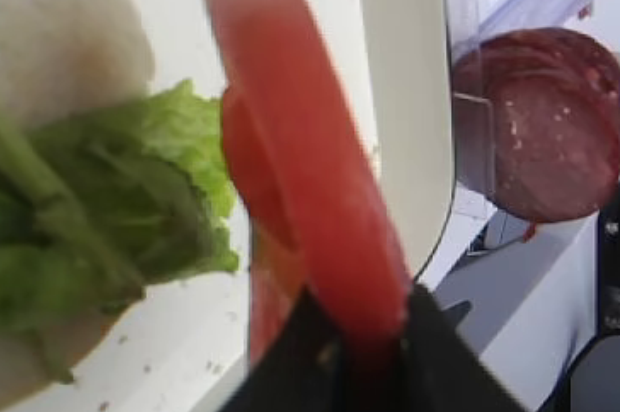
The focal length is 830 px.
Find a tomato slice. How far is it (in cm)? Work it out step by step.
Pixel: (300, 171)
Opposite edges: (272, 176), (361, 140)
Size in the image = sqrt((361 - 272)^2 + (176 - 140)^2) = 96 px
Physical size: about 1.1 cm
Depth = focal length * physical size / size in the image = 830 * 1.1 / 96 = 9.5 cm
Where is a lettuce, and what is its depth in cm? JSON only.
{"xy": [4, 181], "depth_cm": 13.2}
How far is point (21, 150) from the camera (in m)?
0.13
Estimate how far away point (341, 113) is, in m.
0.10
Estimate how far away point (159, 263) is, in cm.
15.5
